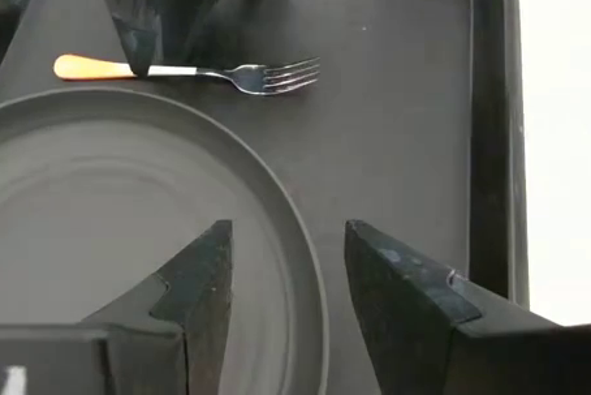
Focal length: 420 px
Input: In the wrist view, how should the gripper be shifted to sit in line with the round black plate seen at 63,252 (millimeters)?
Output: Shift it 120 mm to the left and 76 mm down.
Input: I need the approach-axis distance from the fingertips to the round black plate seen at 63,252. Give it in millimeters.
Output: Still 109 mm.
